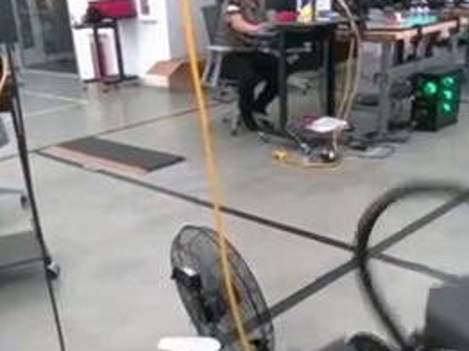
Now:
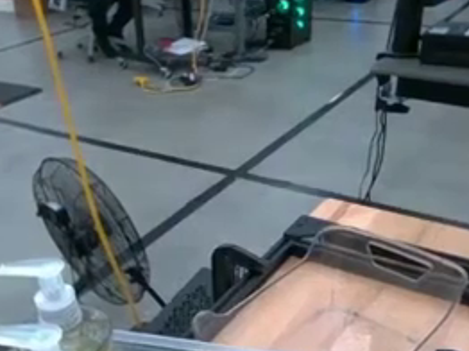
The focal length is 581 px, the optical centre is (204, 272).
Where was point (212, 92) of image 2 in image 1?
[350, 170]
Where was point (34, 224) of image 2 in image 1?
[168, 286]
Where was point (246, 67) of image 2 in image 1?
[387, 147]
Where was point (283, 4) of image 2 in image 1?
[430, 87]
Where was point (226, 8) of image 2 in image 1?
[371, 89]
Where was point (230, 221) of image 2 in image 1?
[360, 301]
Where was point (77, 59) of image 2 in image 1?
[221, 132]
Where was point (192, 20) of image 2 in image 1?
[335, 99]
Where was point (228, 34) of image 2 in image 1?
[370, 115]
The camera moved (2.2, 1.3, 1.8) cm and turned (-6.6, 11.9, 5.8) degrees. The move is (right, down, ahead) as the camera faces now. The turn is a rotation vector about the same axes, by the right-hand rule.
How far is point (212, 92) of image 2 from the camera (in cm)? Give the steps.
In image 1: (350, 170)
Lens distortion: small
Without the rotation = (350, 170) rotated by (6.6, -11.9, -5.8) degrees = (214, 95)
Shift in y = 95 − 92 = 3 px, too small to triangulate
Estimated depth ≈ 410.7 cm
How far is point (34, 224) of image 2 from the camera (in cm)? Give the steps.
In image 1: (168, 286)
Lens distortion: small
Without the rotation = (168, 286) rotated by (6.6, -11.9, -5.8) degrees = (41, 228)
Shift in x = 41 − 34 = 7 px, too small to triangulate
Estimated depth ≈ 263.8 cm
